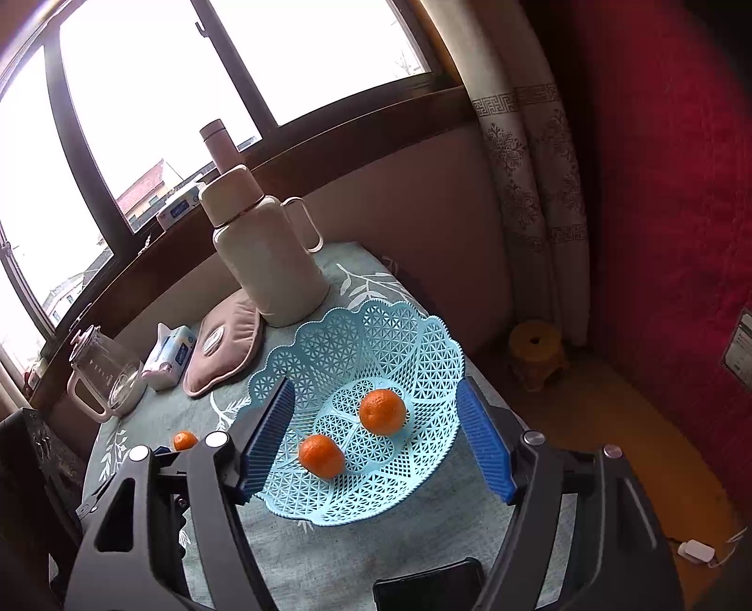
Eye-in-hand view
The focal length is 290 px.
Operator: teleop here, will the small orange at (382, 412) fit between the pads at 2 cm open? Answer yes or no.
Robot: No.
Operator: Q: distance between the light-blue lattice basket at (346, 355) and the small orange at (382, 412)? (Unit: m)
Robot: Somewhere around 0.107 m.
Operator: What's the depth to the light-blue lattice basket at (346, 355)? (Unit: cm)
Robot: 31.1 cm.
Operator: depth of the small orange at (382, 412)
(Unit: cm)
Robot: About 21.6 cm.
